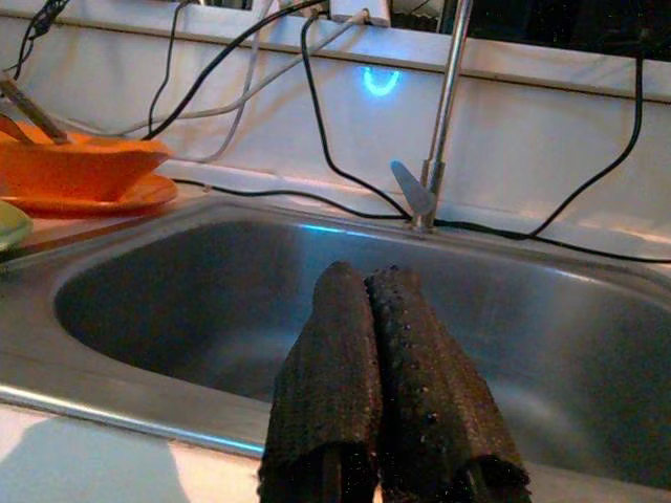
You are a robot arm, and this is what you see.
I'm trying to tell which is farther from the camera, point (x=654, y=335) or point (x=593, y=15).
Answer: Point (x=593, y=15).
How far is it from point (x=77, y=122) over to point (x=404, y=123)? In millimeters, please. No need to be exact.
Answer: 463 millimeters.
I'm wondering how far point (x=593, y=15) is from point (x=65, y=156). In millimeters, please. No need to be exact.
Answer: 599 millimeters.
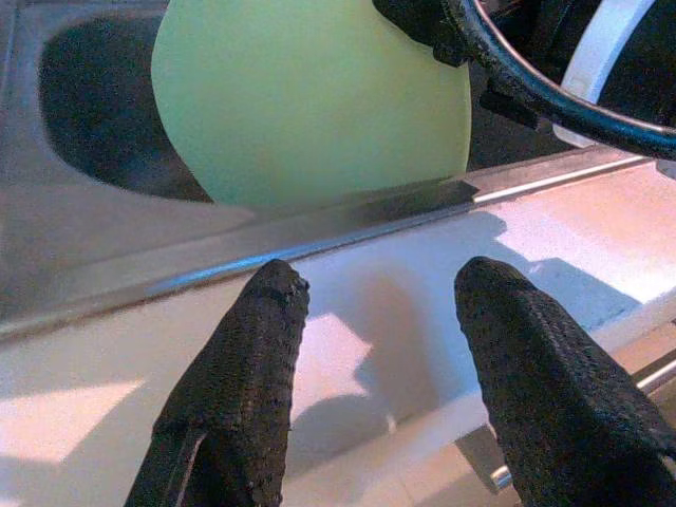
I'm trying to tell which is farther from the camera, point (x=286, y=300) or point (x=98, y=429).
Answer: Point (x=98, y=429).
How far is it from point (x=273, y=412) over to point (x=370, y=203)? In millimeters, please. No need to be exact.
Answer: 120 millimeters.
I'm wondering how far point (x=286, y=300) is from point (x=544, y=233). In millimeters, please. No need to be exact.
Answer: 144 millimeters.
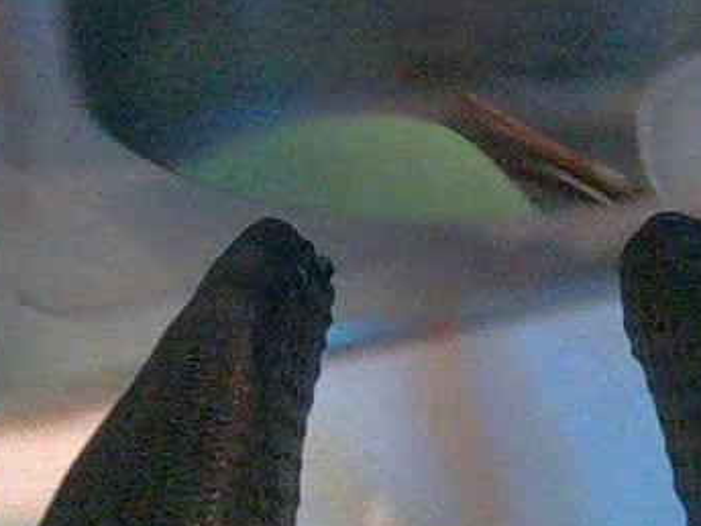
I'm trying to tell which is farther from the camera, point (x=25, y=478) or point (x=19, y=166).
Answer: Point (x=19, y=166).
How far is it from point (x=426, y=361) over to point (x=25, y=478)? In millimeters, please. No need to be exact.
Answer: 81 millimeters.
I'm wondering how far point (x=19, y=166) is from point (x=384, y=382). In millimeters, please. No need to be exact.
Answer: 120 millimeters.
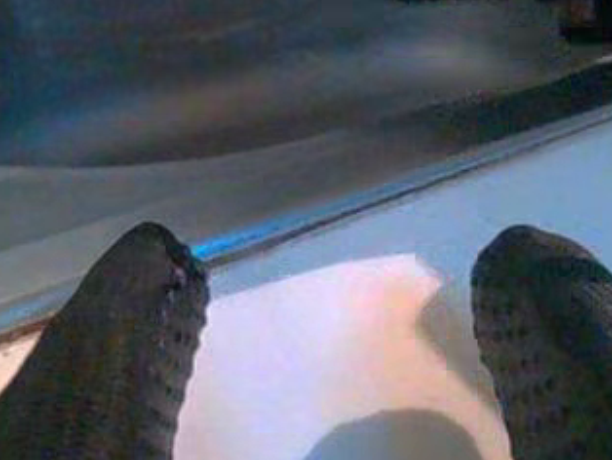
I'm trying to tell which is farther from the camera, point (x=14, y=229) or point (x=310, y=71).
Answer: Point (x=310, y=71).
How far is it from point (x=355, y=73) over to point (x=568, y=344)? In millimeters, please. No need to be exact.
Answer: 518 millimeters.
I'm wondering how far point (x=603, y=131) is from point (x=14, y=229). In millimeters, please. No need to be exact.
Answer: 141 millimeters.
